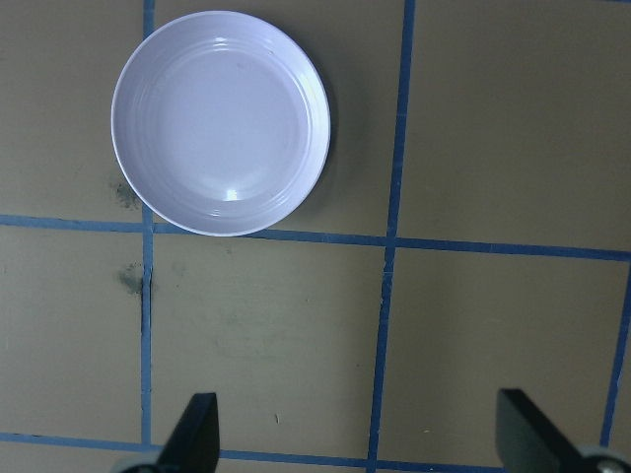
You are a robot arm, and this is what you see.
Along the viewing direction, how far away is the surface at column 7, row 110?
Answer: 43.8 centimeters
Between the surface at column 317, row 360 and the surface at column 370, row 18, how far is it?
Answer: 33.5 centimeters
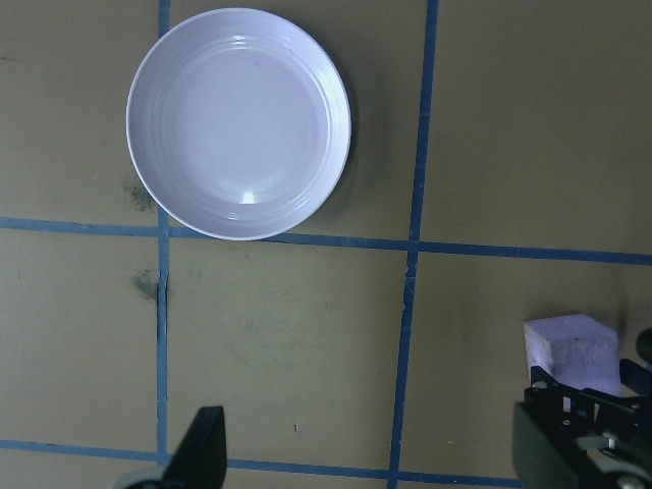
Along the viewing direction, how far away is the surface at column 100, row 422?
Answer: 48.7 centimeters
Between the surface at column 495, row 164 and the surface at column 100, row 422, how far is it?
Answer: 47.2 centimeters
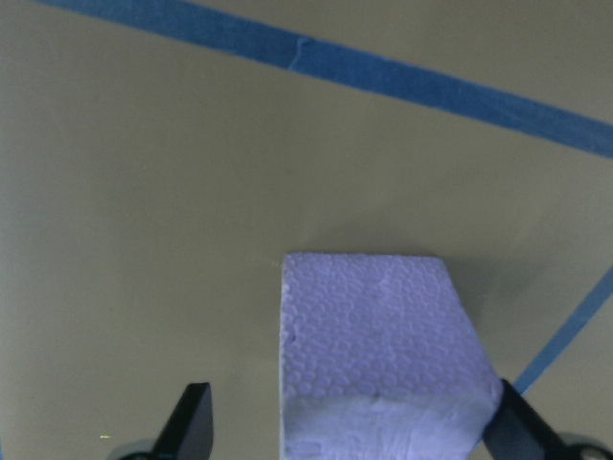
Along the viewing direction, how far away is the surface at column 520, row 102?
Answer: 13.3 centimeters
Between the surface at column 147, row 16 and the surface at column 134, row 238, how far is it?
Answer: 7.2 centimeters
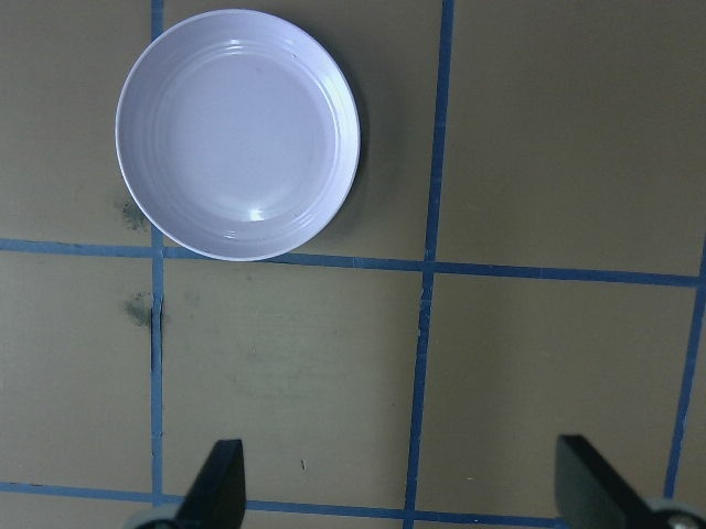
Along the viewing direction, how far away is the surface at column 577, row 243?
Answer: 44.2 centimeters
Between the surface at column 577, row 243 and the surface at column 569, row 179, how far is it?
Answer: 5.6 centimeters
